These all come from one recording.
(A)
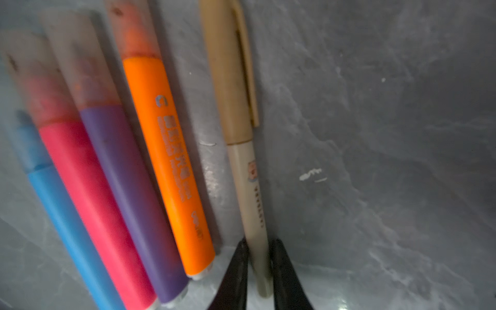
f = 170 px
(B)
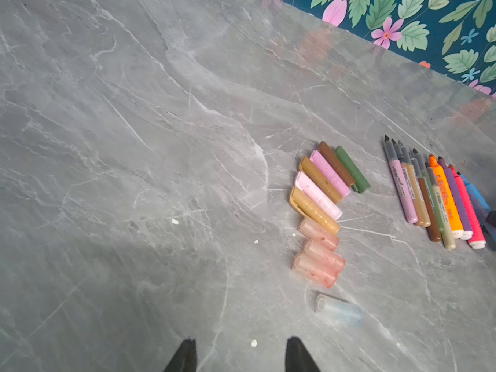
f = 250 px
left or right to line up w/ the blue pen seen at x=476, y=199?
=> right
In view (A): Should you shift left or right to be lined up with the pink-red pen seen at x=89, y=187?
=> left
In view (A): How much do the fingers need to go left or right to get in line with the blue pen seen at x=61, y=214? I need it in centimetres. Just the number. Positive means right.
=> -9.0
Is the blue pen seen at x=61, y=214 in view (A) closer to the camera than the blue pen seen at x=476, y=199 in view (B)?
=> yes
